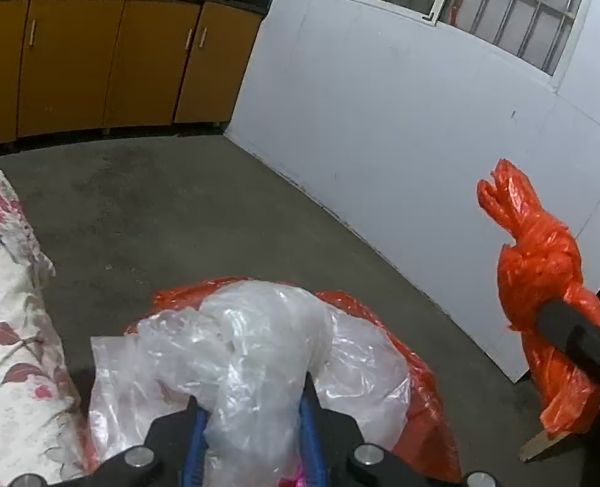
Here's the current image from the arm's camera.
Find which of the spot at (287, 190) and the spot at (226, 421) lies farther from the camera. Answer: the spot at (287, 190)
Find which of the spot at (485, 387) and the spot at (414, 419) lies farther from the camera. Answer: the spot at (485, 387)
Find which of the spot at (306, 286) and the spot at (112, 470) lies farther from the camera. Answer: the spot at (306, 286)
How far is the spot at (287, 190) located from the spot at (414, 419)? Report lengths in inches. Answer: 59.9 inches
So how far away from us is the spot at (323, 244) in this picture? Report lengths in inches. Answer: 57.8 inches
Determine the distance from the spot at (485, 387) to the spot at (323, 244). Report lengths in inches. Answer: 31.9 inches
